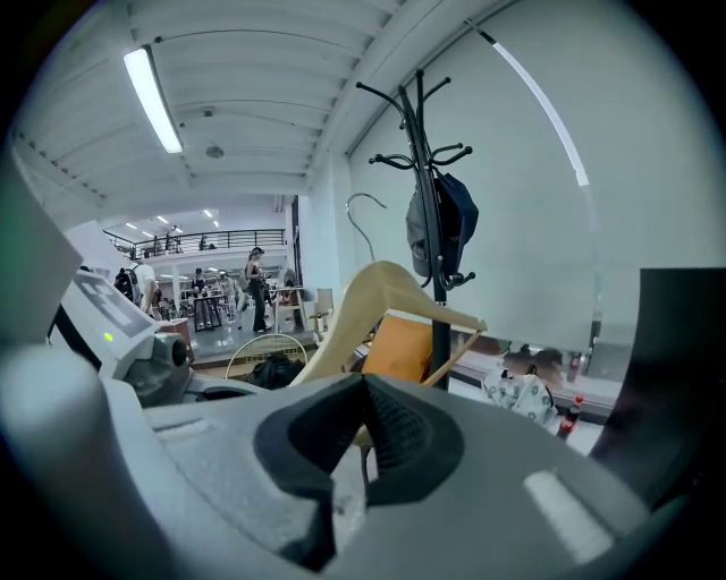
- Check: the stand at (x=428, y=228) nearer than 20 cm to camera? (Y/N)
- N
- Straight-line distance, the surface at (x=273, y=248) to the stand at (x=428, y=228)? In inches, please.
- Approx. 200 in
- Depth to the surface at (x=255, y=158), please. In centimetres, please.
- Approx. 188 cm
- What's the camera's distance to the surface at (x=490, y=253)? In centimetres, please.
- Approx. 66 cm
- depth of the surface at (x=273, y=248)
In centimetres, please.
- Approx. 456 cm
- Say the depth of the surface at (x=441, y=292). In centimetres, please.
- Approx. 41 cm
